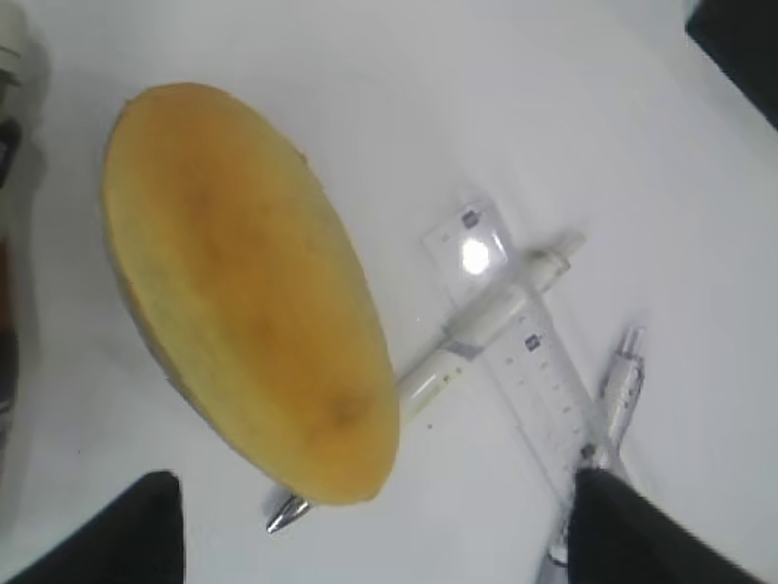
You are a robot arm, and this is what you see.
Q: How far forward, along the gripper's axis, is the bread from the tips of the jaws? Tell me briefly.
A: Close to 5.9 cm.
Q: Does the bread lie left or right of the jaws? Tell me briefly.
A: left
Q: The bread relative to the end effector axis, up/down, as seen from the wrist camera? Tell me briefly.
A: Roughly 2.2 cm up.
